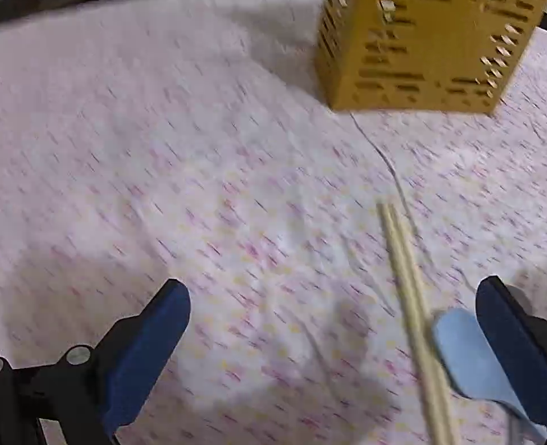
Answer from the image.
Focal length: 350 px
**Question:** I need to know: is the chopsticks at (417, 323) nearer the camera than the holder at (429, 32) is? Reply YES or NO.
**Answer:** YES

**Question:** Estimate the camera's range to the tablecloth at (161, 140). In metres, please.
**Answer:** 0.208m

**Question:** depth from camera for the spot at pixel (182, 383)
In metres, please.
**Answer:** 0.139m

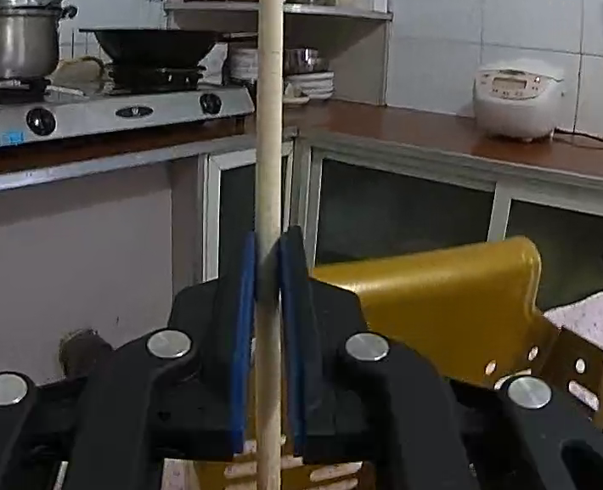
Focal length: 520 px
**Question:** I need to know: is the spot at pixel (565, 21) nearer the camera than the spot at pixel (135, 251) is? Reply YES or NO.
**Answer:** NO

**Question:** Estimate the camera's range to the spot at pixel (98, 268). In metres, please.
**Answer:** 0.997m

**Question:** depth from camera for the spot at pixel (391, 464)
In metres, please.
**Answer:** 0.065m

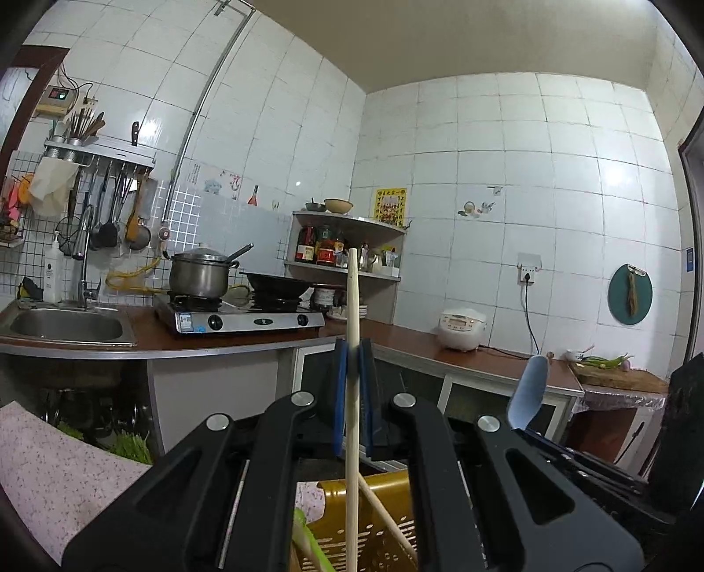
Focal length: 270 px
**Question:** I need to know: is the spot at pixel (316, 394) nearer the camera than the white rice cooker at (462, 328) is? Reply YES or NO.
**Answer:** YES

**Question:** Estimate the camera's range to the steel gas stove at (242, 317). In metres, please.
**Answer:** 0.914m

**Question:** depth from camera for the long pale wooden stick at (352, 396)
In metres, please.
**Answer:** 0.116m

